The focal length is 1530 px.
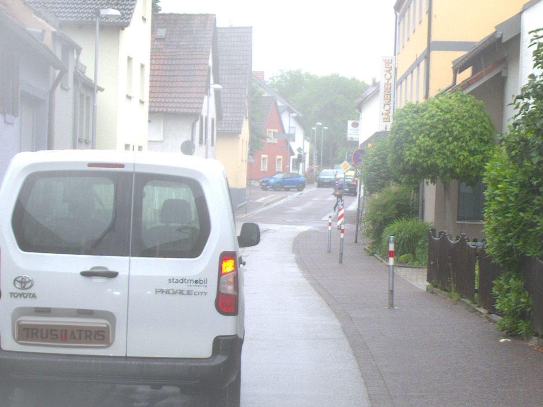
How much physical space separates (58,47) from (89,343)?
23.7 meters

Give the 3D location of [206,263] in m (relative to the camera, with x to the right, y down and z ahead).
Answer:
(-0.41, 0.37, 9.61)

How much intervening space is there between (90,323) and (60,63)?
89.5 feet

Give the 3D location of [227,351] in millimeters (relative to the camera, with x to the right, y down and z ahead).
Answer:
(-277, 921, 9563)

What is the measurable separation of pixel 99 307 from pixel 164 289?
0.42m

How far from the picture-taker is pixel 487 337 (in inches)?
652

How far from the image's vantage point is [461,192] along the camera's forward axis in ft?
113

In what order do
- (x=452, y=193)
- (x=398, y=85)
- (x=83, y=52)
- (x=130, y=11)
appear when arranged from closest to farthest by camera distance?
(x=452, y=193) → (x=83, y=52) → (x=130, y=11) → (x=398, y=85)

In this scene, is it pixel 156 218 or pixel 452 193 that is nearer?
pixel 156 218

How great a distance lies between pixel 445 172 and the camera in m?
33.9

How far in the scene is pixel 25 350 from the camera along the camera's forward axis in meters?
9.51

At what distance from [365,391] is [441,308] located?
8937mm

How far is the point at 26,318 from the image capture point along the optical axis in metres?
9.51

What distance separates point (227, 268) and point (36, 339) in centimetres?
127

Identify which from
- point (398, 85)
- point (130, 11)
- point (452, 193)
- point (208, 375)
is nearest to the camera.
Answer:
point (208, 375)

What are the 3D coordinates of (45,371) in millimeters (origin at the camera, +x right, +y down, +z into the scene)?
(-1398, 1031, 9428)

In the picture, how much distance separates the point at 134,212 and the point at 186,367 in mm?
1016

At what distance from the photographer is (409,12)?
66.6m

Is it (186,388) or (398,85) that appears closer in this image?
(186,388)

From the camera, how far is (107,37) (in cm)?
4687

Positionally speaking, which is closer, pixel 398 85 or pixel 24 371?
pixel 24 371

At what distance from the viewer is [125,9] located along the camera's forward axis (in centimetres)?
4732

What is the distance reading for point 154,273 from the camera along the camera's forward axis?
9.54 meters
